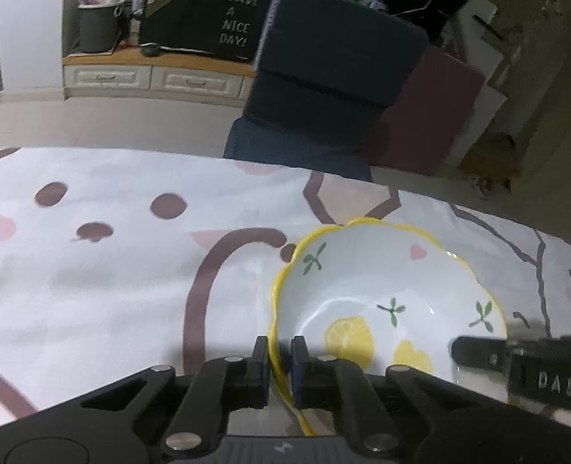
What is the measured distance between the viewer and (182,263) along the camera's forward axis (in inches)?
7.56

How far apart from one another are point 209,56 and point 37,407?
1.81m

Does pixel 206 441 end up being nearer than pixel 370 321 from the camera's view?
Yes

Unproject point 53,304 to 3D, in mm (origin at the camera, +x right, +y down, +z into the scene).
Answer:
(-128, 37, 149)

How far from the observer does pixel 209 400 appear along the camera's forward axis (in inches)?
2.92

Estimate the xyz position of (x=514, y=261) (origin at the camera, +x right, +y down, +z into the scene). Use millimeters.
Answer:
(259, 27, 315)

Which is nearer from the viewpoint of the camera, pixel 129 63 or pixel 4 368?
pixel 4 368

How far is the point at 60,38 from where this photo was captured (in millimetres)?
1204

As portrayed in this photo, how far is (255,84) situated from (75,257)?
77.8 centimetres

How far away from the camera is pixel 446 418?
6.1 centimetres

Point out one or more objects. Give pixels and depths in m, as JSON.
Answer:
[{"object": "tablecloth", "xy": [104, 289], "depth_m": 0.166}]

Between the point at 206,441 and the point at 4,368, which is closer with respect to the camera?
the point at 206,441

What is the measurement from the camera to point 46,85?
4.508ft

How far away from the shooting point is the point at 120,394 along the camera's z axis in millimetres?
77

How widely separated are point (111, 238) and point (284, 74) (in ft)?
2.45

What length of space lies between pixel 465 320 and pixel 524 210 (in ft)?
9.38

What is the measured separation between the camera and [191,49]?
59.96 inches

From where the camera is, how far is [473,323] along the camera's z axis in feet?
0.62
